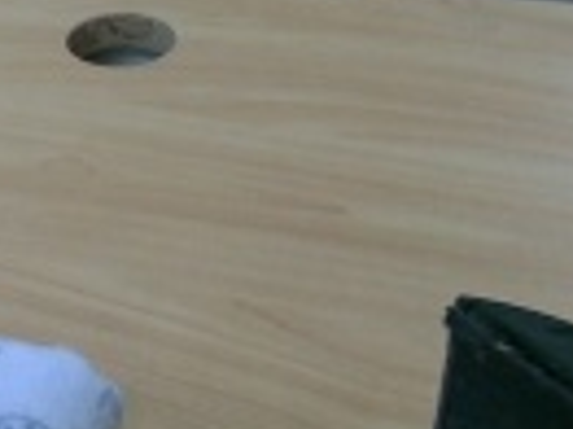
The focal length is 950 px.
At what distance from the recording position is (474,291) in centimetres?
32.3

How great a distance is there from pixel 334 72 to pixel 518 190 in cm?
9.7

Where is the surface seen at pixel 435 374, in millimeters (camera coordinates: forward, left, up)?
(292, -41, -47)

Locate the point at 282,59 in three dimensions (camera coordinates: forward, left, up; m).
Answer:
(0.428, 0.004, 0.066)

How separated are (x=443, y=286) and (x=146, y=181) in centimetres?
10.9

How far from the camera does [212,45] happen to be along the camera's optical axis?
434 millimetres

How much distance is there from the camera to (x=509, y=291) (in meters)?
0.325

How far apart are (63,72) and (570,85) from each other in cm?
20.5

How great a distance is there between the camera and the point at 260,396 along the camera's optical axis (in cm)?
27.6

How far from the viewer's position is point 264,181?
0.358m

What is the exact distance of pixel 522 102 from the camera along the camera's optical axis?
415mm

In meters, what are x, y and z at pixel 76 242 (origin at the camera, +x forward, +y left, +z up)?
(0.320, 0.071, -0.009)

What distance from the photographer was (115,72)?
16.15 inches

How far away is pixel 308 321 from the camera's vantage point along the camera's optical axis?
30.3 centimetres

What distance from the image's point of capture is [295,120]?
392mm
